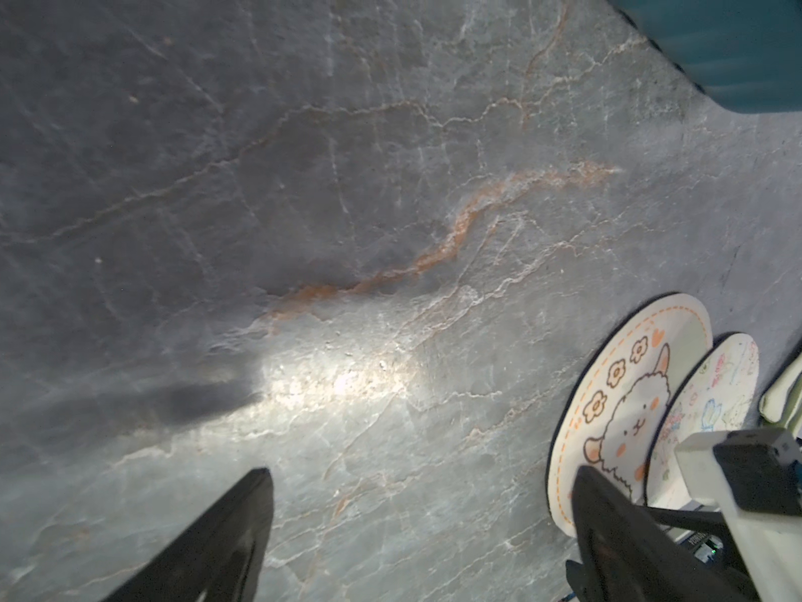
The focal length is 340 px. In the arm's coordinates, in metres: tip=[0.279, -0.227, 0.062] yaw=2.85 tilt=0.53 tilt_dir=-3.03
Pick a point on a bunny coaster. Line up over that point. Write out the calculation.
Bunny coaster: at (712, 402)
Spot straight below the gripper: (356, 403)
Gap right in the picture ~ 0.315 m
Gap up in the picture ~ -0.086 m
Picture right, in the arm's axes = (cos(yaw), sin(yaw)) = (cos(2.85), sin(2.85)) = (-0.958, 0.287)
Picture up, in the arm's axes = (-sin(yaw), cos(yaw)) = (-0.287, -0.958)
Move = gap right * picture right + gap up * picture up = 0.315 * (-0.958, 0.287) + (-0.086) * (-0.287, -0.958) = (-0.277, 0.173) m
Goal = tip + move = (0.279, -0.227) + (-0.277, 0.173) = (0.002, -0.054) m
Length of the move = sqrt((-0.277)**2 + 0.173**2) = 0.327 m
Lined up to begin with (within 0.02 m)? 0.327 >= 0.02, so no
